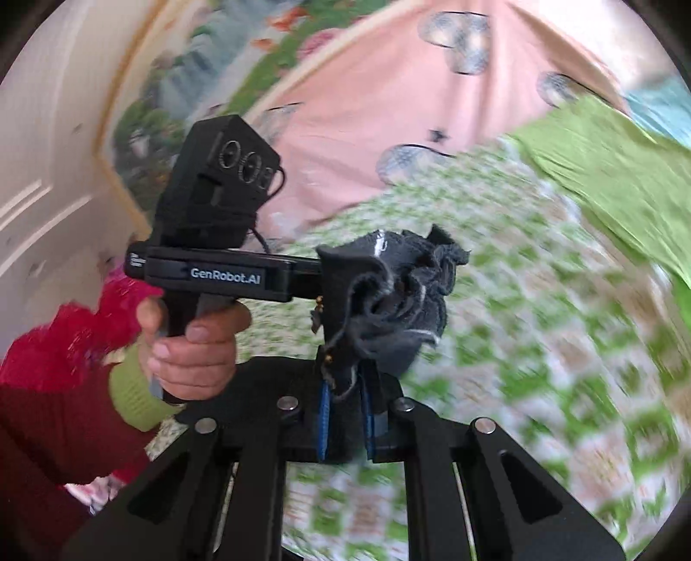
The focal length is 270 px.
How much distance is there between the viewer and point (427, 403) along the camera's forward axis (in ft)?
0.658

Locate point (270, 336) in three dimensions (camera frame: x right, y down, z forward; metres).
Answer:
(-0.154, 0.112, 0.547)

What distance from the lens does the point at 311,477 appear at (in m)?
0.208

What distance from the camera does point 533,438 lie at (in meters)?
0.118

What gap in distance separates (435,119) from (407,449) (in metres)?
0.666

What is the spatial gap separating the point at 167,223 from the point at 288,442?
0.413 ft

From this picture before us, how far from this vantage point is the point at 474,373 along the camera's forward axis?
7.51 inches

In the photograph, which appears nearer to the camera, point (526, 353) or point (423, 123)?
point (526, 353)

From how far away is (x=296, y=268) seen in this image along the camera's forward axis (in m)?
0.117

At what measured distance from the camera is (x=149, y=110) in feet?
2.858

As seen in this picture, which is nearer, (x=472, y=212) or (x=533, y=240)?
(x=533, y=240)

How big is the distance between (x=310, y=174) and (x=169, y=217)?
618 mm

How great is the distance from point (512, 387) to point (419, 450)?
5.76 inches

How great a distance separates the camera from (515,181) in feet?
1.210

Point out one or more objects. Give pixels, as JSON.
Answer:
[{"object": "red sleeve", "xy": [68, 429]}]

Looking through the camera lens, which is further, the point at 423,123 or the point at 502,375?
the point at 423,123

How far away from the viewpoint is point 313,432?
0.074m

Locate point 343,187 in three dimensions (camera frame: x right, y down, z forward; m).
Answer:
(0.001, -0.260, 0.679)
